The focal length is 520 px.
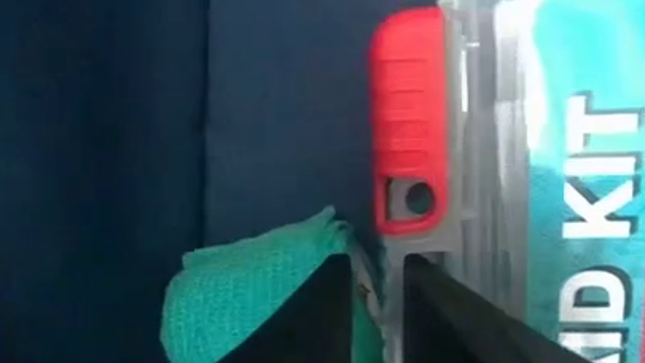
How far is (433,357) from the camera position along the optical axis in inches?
3.06

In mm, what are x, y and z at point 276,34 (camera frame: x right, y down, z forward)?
(-14, -45, 156)

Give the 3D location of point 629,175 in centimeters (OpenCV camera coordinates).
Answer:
(6.3, -0.1, 10.5)

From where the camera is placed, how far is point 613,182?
10.5cm

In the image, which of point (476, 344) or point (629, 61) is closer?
point (476, 344)

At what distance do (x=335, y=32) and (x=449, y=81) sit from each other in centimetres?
5.8

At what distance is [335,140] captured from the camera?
0.527 ft

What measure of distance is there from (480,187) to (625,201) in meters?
0.030

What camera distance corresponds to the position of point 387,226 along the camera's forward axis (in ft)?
0.368

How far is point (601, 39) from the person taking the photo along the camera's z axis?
0.332 ft

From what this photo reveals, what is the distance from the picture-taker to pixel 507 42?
0.103 m

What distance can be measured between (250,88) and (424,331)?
103 millimetres

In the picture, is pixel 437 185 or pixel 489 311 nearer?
pixel 489 311

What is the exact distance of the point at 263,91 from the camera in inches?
6.34

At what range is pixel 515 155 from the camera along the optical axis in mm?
108

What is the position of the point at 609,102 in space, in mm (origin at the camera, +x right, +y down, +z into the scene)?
(57, -16, 103)

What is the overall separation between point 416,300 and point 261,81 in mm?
97

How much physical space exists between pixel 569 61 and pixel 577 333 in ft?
0.191

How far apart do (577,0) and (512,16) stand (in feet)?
0.042

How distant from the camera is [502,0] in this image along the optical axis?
0.102 m
